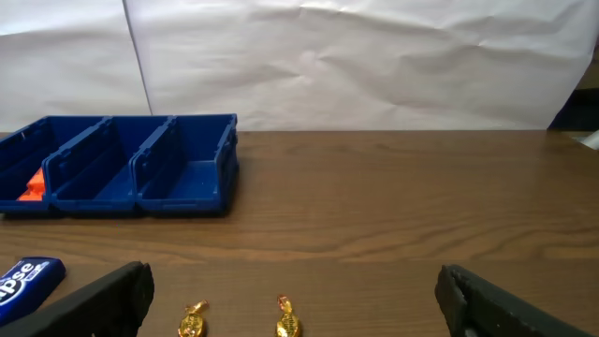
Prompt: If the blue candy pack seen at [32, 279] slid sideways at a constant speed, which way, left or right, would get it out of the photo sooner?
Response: Left

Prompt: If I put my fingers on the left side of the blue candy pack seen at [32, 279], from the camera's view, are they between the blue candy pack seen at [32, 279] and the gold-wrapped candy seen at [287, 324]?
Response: No

